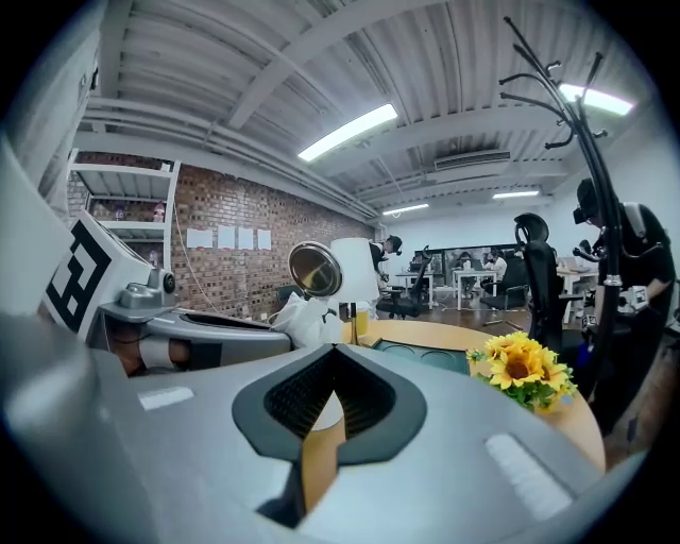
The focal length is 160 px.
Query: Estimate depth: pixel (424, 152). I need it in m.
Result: Approx. 2.301m
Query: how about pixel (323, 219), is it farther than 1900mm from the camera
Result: Yes
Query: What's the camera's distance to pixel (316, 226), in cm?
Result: Approx. 325.0cm
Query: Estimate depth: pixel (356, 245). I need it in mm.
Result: Approx. 433mm
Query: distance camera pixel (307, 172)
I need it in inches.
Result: Approx. 96.7in
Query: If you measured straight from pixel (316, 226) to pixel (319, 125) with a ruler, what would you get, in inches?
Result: Approx. 72.6in
